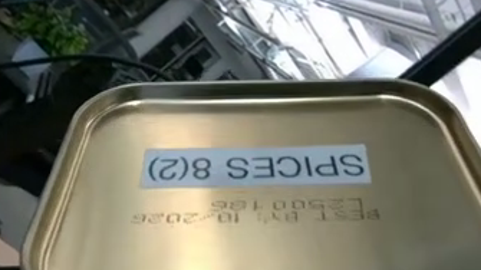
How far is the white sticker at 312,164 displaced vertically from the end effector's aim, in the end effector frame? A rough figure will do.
up by 28 millimetres
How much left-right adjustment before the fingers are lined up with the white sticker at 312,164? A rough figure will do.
right by 6 millimetres
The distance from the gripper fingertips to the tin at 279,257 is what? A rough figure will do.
42 millimetres
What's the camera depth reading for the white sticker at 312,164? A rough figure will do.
77 millimetres
